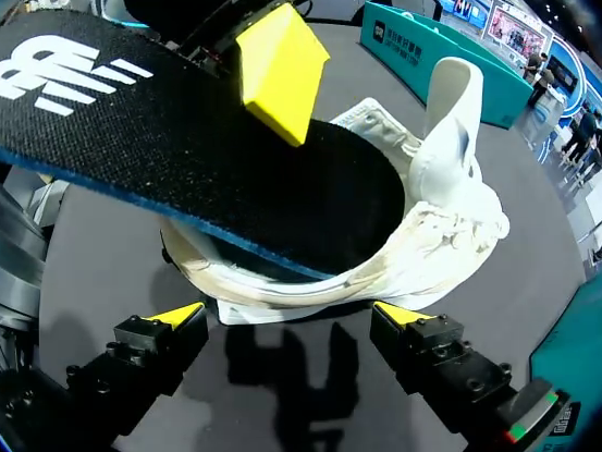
> Let me know how far beyond the spot at (428, 307) the spot at (322, 43) sits along the viewing direction.
a: 18 cm
b: 29 cm
c: 11 cm
b
> Distance to the spot at (311, 361) exceeds distance to the spot at (430, 337) by how much?
a: 25 cm
b: 15 cm
c: 9 cm
d: 5 cm
c
> Tell me how far into the scene the spot at (363, 363) sits, measured from the camera.
a: 28 cm
b: 15 cm
c: 9 cm
d: 49 cm
b
> Of the spot at (109, 278) and the spot at (447, 166), which one is farther from the camera?
a: the spot at (109, 278)
b: the spot at (447, 166)
a
